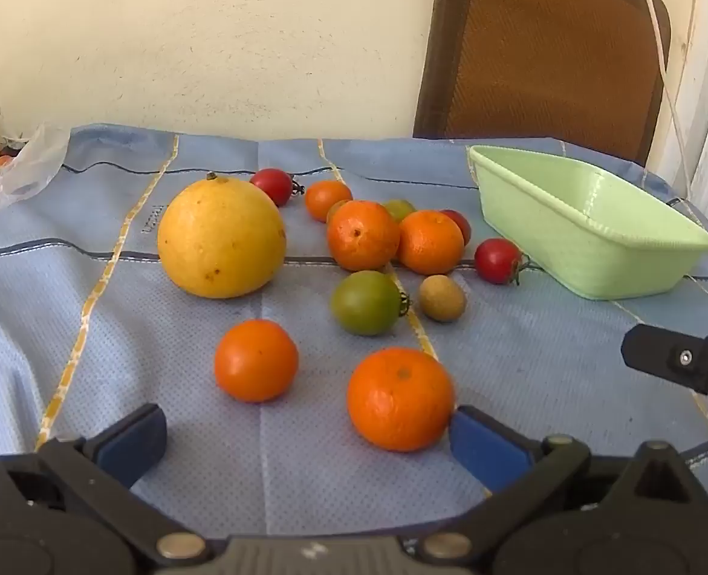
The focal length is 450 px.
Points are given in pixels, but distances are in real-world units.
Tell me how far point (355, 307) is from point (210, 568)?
0.497ft

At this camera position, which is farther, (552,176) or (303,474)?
(552,176)

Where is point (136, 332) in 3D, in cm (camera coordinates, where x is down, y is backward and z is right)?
(2.0, -18.4, -9.7)

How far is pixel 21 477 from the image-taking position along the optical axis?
7.0cm

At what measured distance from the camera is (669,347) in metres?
0.142

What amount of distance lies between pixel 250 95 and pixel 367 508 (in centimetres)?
44.4

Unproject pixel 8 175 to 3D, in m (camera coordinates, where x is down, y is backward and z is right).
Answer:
(-0.069, -0.199, -0.198)

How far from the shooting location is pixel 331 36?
434 mm

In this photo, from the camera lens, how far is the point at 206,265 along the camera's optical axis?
194mm

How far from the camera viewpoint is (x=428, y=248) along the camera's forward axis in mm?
252

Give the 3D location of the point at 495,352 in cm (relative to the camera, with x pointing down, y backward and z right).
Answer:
(3.1, -21.2, 7.0)

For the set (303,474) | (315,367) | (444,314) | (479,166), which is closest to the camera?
(303,474)

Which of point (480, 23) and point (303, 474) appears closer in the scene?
point (303, 474)

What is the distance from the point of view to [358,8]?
1.381 ft

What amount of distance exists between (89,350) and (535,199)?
0.272 meters

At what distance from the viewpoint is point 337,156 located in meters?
0.460

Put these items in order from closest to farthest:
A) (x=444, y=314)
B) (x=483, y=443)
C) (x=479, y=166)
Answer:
(x=483, y=443), (x=444, y=314), (x=479, y=166)

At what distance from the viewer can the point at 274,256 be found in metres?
0.213

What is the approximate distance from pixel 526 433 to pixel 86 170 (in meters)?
0.392

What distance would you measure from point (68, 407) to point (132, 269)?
100 mm

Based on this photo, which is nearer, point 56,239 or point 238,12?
point 56,239

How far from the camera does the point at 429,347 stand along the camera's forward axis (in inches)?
8.19

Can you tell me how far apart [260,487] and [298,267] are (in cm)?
14.1
